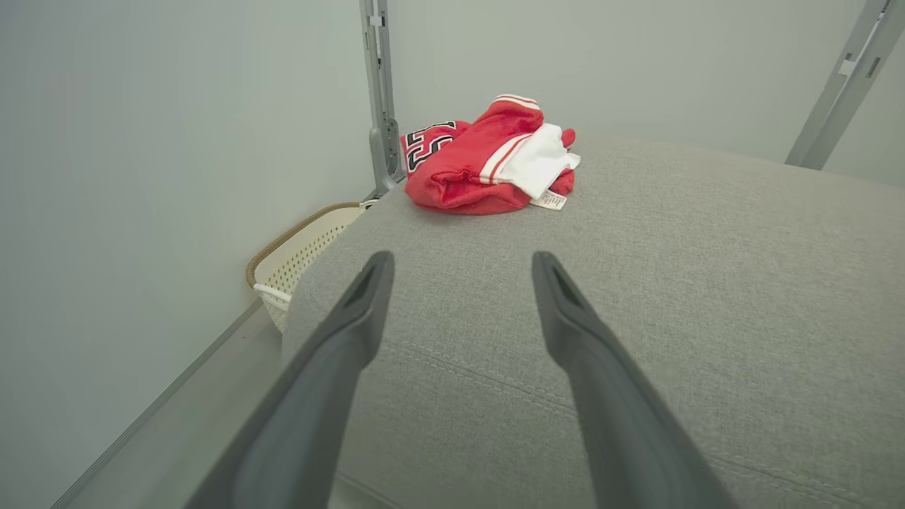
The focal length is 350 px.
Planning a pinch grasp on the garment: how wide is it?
roughly 0.196 meters
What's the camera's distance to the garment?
roughly 0.357 meters
